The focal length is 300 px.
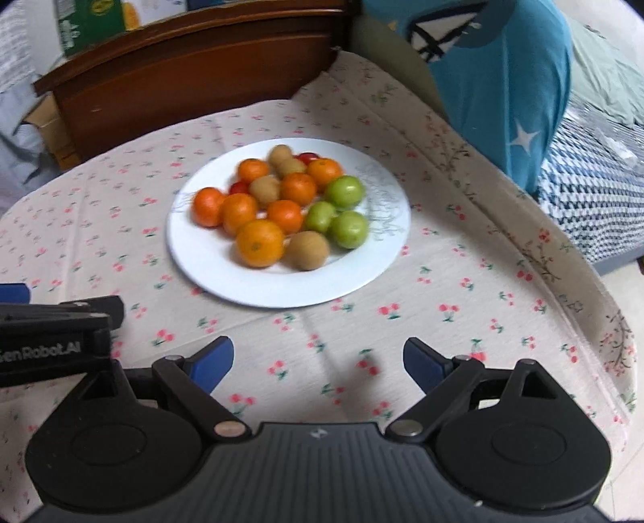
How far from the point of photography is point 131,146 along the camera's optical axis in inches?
13.22

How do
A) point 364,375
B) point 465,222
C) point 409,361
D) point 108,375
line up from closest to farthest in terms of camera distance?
point 108,375
point 409,361
point 364,375
point 465,222

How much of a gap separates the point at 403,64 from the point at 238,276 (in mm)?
264

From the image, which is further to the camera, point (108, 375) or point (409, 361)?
point (409, 361)

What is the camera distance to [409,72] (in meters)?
0.245

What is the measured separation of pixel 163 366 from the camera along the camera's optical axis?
0.268 ft

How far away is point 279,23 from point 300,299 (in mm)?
372

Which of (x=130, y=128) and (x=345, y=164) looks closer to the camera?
(x=345, y=164)

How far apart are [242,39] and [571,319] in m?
0.489

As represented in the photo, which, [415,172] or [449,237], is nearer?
[449,237]

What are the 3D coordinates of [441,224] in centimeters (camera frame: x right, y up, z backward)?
(11.0, 4.1, -24.9)

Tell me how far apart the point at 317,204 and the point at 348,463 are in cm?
20.3

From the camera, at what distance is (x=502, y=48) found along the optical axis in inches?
5.19

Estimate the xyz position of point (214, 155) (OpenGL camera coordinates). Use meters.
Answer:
(-0.122, 0.134, -0.317)

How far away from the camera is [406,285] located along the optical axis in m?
0.213

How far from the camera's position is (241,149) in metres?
0.297

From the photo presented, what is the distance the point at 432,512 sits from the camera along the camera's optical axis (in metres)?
0.033

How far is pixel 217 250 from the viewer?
226mm

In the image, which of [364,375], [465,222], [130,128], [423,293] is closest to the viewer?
[364,375]

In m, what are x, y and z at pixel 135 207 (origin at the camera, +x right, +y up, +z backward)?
(-0.193, 0.066, -0.268)

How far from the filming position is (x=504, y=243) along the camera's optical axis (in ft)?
0.701

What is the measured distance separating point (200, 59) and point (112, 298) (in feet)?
1.177

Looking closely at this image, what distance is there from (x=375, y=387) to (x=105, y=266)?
24.8 centimetres
